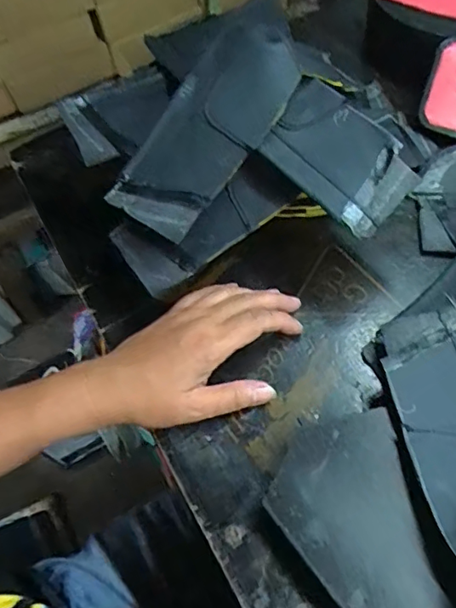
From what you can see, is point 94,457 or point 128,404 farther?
point 94,457

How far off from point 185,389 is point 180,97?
0.22 m

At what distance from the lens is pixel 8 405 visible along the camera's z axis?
36.7 centimetres

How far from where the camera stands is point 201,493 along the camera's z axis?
0.37 meters

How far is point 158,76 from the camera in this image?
47.5 centimetres

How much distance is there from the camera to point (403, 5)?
0.54m

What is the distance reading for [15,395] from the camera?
0.37m

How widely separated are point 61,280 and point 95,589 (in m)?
0.87

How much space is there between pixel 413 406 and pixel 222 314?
14.8 cm

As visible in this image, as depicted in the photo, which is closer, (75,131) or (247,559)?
(247,559)

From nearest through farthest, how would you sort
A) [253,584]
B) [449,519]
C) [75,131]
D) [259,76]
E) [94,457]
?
[449,519] < [253,584] < [259,76] < [75,131] < [94,457]

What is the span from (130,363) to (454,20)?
1.504ft

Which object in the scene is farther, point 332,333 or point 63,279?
point 63,279

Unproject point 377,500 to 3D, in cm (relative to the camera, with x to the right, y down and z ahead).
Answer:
(9.4, 12.3, 33.8)

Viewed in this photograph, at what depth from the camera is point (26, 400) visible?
1.205 feet

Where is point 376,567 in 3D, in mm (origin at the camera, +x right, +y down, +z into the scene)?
(87, 154, 317)

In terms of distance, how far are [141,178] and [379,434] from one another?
0.25m

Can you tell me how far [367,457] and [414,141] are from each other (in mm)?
320

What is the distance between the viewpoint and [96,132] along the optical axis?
44.8cm

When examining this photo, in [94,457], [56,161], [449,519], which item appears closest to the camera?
[449,519]

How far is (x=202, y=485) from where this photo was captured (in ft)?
1.23

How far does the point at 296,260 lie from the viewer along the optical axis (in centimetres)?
48.0

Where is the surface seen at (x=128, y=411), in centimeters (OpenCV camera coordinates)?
(-6.8, 7.4, 37.3)
